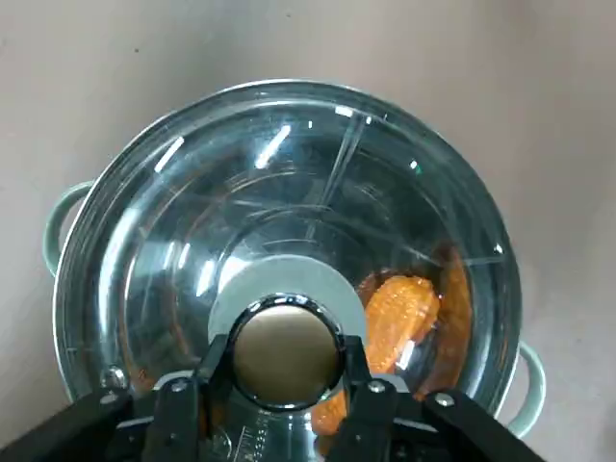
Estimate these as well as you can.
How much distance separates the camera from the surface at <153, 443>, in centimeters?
7.9 centimetres
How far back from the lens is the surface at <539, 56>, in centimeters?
34.5 centimetres
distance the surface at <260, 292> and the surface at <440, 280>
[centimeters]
10.3 centimetres
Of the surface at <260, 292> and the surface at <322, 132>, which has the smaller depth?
the surface at <260, 292>
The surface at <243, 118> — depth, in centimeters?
17.9 centimetres
